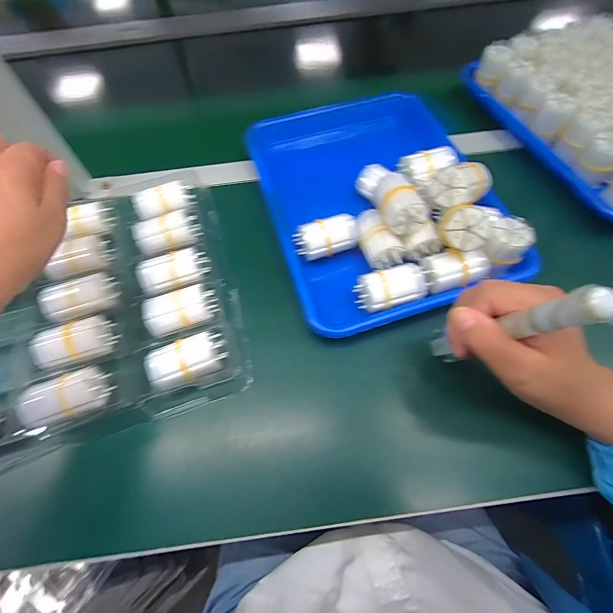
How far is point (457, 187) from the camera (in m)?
0.321
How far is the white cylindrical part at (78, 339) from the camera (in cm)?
32.1
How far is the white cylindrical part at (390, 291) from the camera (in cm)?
32.9
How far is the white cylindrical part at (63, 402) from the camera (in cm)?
29.4
